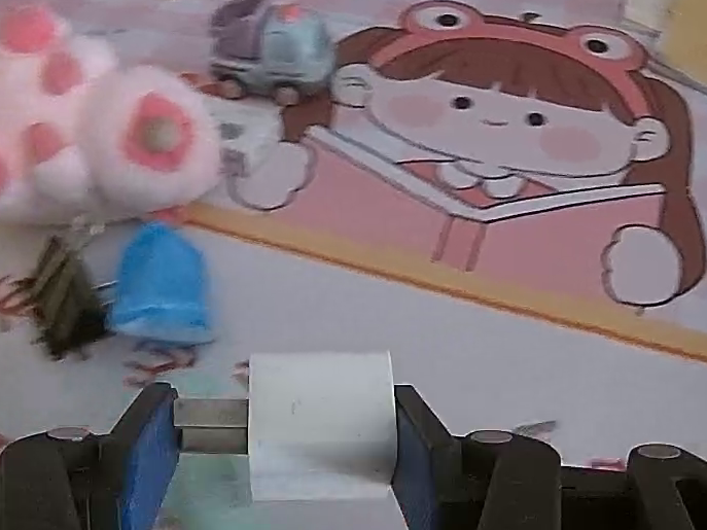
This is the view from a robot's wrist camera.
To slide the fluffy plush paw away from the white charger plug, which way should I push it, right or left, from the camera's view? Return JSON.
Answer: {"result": "left"}
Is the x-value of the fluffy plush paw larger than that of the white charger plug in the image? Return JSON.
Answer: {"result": "no"}
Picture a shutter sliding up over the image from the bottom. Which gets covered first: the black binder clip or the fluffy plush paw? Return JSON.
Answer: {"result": "the black binder clip"}
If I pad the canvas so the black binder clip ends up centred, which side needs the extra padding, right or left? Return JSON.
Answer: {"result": "left"}
